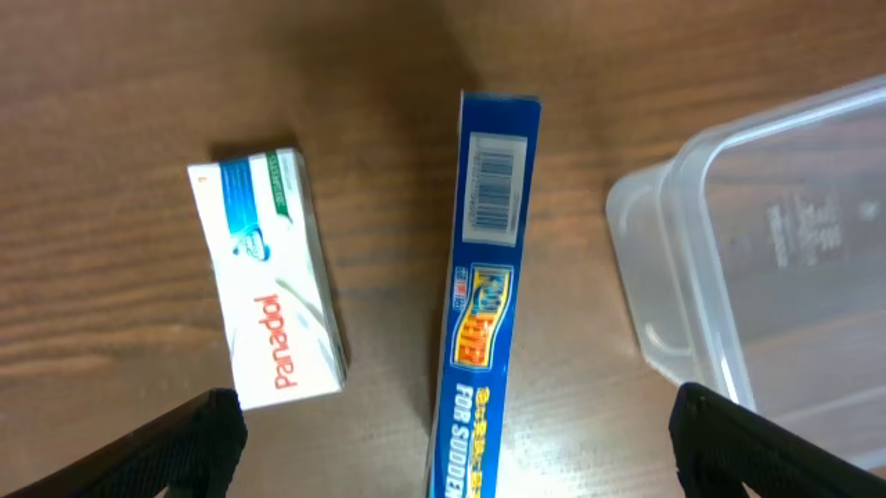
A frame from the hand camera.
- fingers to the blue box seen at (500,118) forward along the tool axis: 3.2 inches.
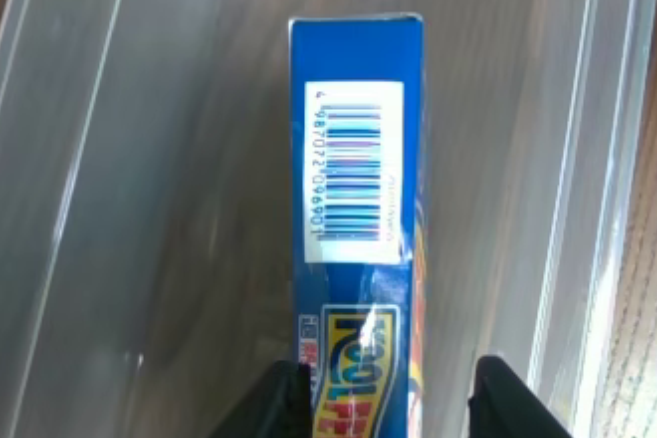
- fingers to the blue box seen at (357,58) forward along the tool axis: 2.0 inches.
